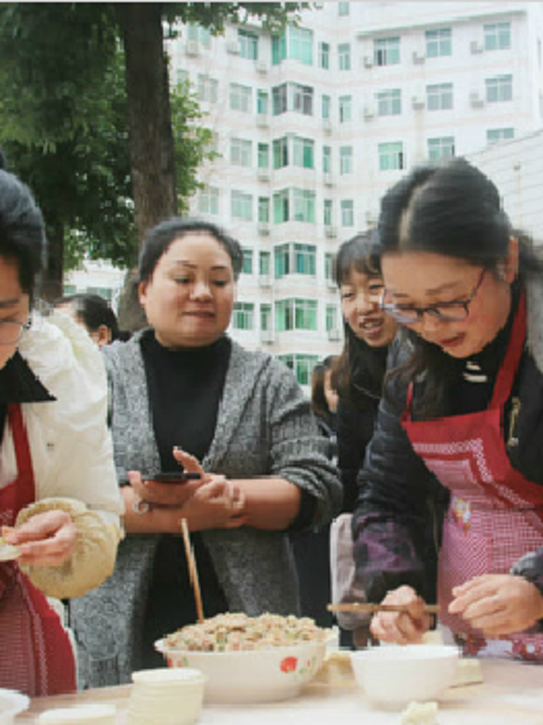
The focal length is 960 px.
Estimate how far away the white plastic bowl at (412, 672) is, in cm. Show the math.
Edges: (354, 677), (460, 656)
True size ~ 17.8 cm
Apparent size = sqrt((460 - 354)**2 + (677 - 656)**2) = 108 px
Depth = focal length * true size / apparent size = 960 * 17.8 / 108 = 158.2 cm
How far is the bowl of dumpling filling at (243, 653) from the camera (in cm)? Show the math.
Edges: (154, 644), (332, 644)
True size ~ 31.5 cm
Apparent size = 332 - 154 = 178 px
Depth = focal length * true size / apparent size = 960 * 31.5 / 178 = 169.9 cm
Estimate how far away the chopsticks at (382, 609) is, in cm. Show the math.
Edges: (327, 608), (438, 608)
True size ~ 22.5 cm
Apparent size = 438 - 327 = 111 px
Depth = focal length * true size / apparent size = 960 * 22.5 / 111 = 194.6 cm
